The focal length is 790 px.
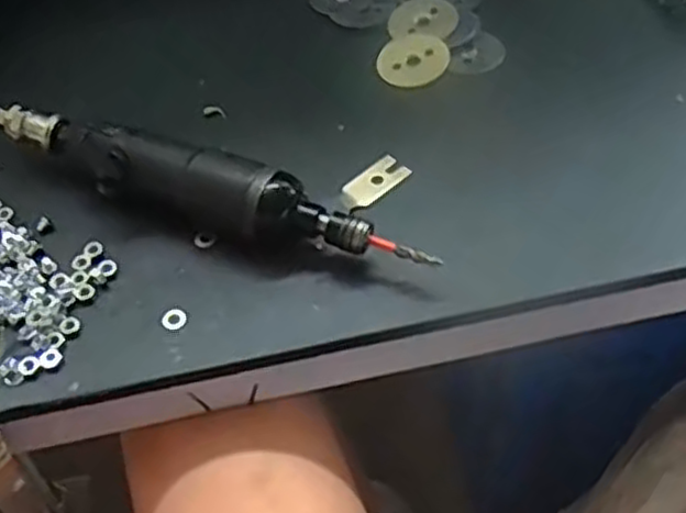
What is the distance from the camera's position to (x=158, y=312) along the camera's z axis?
0.41 m

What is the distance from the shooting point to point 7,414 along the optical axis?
38.9cm

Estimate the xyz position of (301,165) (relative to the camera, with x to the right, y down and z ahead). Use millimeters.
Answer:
(-24, -53, 462)

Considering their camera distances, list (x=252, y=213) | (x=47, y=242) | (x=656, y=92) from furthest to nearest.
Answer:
(x=656, y=92)
(x=47, y=242)
(x=252, y=213)

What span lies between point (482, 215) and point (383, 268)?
6.8 centimetres

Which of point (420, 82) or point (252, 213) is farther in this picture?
point (420, 82)

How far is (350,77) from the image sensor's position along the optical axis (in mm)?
515

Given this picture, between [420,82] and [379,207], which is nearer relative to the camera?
[379,207]

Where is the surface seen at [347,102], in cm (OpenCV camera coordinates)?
(0.3, -9.8, 50.3)

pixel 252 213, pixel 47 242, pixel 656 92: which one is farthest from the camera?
pixel 656 92

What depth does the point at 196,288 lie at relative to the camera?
0.42 metres

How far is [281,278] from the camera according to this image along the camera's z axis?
422mm

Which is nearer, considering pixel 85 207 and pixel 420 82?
pixel 85 207

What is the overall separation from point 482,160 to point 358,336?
14.3 cm

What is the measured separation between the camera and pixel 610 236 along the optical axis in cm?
43.1

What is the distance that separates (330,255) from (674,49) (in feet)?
0.89

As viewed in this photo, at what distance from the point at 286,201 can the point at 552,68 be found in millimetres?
214

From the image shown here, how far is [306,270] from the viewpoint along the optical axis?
425mm

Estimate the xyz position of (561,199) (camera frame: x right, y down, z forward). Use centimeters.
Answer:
(12.4, -3.3, 45.2)

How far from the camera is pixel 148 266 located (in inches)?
17.10

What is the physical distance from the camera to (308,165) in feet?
1.52

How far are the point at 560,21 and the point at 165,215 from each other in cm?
29.8
